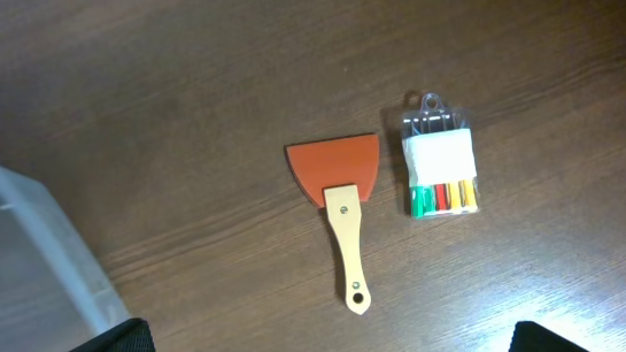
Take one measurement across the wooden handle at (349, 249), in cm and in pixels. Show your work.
Real size ≈ 13.0 cm
Edge pixels: (339, 186), (361, 315)
Apparent size = √((361 - 339)² + (315 - 186)²) = 131 px
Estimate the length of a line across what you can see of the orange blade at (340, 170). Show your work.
Real size ≈ 8.5 cm
Edge pixels: (297, 177), (376, 165)
Apparent size = √((376 - 297)² + (177 - 165)²) = 80 px
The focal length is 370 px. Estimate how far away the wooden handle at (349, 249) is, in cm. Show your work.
Depth = focal length × real size / apparent size = 370 × 13.0 / 131 = 36.7 cm
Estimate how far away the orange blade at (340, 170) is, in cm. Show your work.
Depth = focal length × real size / apparent size = 370 × 8.5 / 80 = 39.3 cm
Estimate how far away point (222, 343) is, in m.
0.38
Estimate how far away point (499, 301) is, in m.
0.39
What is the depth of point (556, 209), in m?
0.40
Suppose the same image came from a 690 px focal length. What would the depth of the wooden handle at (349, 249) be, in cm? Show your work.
Depth = focal length × real size / apparent size = 690 × 13.0 / 131 = 68.5 cm
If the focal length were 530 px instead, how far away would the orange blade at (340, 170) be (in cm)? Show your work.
Depth = focal length × real size / apparent size = 530 × 8.5 / 80 = 56.3 cm
